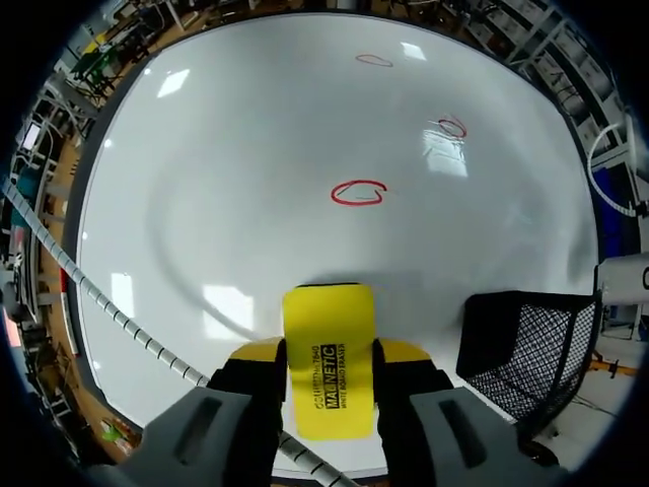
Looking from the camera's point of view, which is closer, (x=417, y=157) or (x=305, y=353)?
(x=305, y=353)

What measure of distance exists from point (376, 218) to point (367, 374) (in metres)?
0.097

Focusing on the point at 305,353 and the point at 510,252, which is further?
the point at 510,252

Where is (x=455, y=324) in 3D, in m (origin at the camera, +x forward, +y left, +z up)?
(0.136, -0.096, -0.058)

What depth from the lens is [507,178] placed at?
0.494ft

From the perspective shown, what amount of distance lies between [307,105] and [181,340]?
0.217m

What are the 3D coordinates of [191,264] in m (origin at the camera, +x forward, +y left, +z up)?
(0.134, 0.102, -0.012)

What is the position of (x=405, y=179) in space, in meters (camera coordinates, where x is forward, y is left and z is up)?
(0.145, -0.055, 0.051)

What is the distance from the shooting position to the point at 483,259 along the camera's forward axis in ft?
0.464

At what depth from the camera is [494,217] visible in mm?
146

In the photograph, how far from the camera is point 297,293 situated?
0.104m

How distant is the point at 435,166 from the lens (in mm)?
147

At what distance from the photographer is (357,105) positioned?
150 mm

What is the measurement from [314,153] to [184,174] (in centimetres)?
11.0

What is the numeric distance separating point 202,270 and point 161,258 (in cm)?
4.4

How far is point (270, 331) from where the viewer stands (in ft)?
0.432

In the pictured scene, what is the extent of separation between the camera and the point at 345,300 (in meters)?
0.102

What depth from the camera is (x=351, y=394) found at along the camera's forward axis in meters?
0.092

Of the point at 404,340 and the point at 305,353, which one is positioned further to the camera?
the point at 404,340

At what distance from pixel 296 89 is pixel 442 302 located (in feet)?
0.697

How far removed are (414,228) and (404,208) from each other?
16 millimetres
